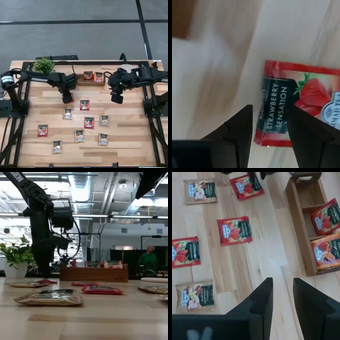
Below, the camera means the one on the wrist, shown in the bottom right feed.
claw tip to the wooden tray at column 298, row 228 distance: 11.0 inches.
